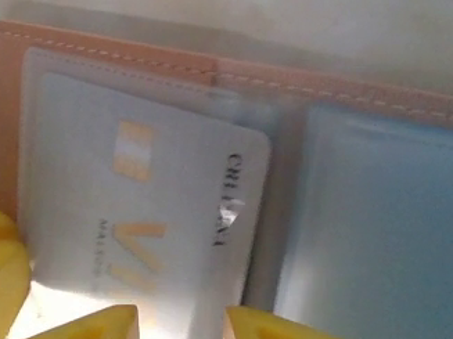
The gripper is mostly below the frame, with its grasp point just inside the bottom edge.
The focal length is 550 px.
Q1. How do I get my jaws over to the pale grey plastic credit card at (x=153, y=190)? Need all three directions. Measure in cm. Just the number. Count right and down and forward as positive.
A1. (-0.6, -1.5, +2.1)

